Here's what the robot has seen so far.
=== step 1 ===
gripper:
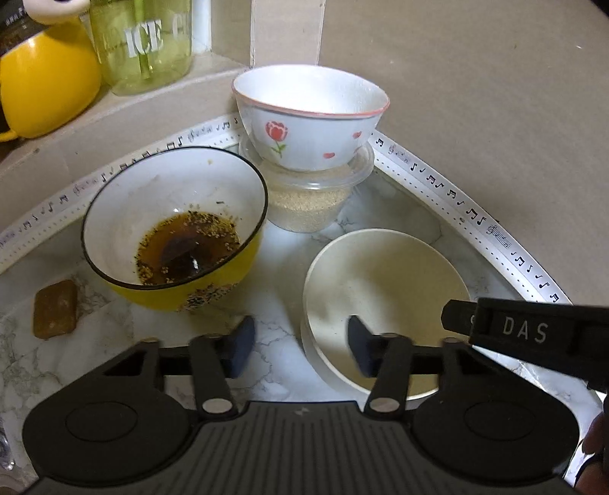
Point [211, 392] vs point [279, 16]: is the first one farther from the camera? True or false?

False.

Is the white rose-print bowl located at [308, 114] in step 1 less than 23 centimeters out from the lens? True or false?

True.

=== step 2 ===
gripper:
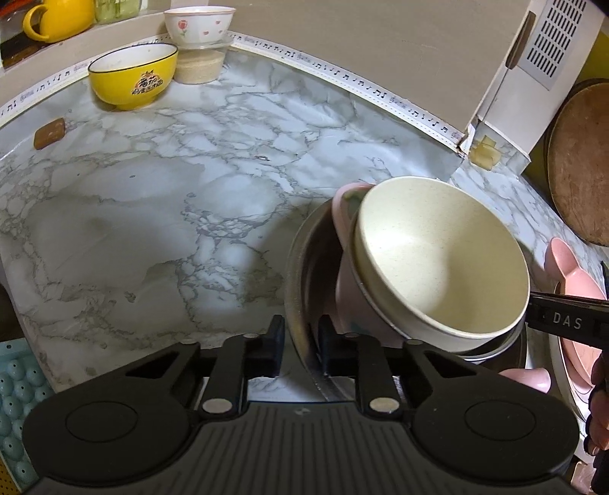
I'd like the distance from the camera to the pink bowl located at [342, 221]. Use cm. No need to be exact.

16

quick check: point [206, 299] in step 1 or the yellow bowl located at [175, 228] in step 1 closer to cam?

point [206, 299] in step 1

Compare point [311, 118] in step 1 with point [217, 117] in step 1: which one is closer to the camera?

point [311, 118] in step 1

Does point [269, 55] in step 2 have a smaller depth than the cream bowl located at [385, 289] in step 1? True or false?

False.

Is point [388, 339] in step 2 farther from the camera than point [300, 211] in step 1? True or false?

False.

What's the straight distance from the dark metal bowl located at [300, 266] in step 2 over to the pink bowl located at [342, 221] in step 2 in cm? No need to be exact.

3

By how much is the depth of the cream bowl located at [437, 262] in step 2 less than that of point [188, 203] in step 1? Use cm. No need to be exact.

6

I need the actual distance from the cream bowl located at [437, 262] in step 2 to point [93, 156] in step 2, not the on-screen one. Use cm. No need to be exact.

36

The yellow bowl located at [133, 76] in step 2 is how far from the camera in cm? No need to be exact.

25

